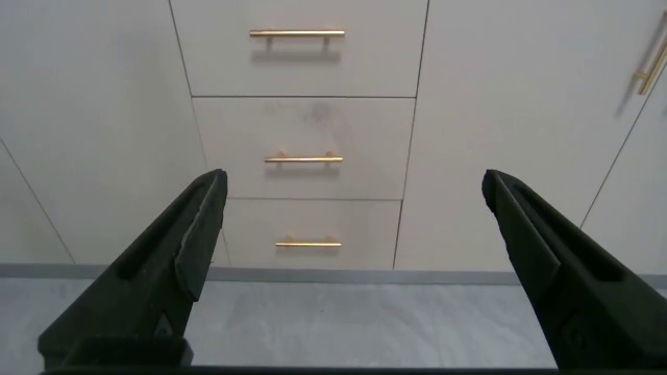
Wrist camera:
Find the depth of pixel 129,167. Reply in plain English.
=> The camera is 28 in from pixel 129,167.
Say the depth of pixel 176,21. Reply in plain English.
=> 21 in.
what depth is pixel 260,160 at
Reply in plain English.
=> The depth is 28 in.
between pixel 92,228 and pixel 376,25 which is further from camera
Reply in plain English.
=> The farther one is pixel 92,228.
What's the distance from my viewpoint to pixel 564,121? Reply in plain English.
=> Estimated at 26 in.
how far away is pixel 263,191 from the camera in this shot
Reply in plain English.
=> It's about 30 in away.
